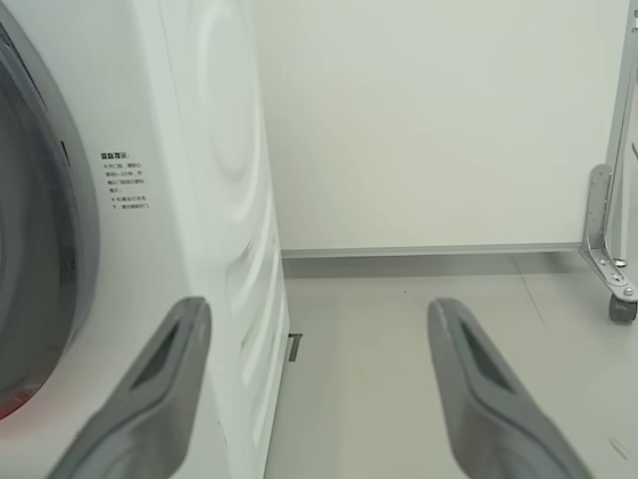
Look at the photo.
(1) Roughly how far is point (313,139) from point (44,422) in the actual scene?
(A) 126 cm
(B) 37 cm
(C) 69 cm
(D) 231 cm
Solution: (C)
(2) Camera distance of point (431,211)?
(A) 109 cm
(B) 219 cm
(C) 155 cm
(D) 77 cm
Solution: (A)
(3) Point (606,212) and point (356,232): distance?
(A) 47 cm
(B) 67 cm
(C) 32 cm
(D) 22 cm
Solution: (A)
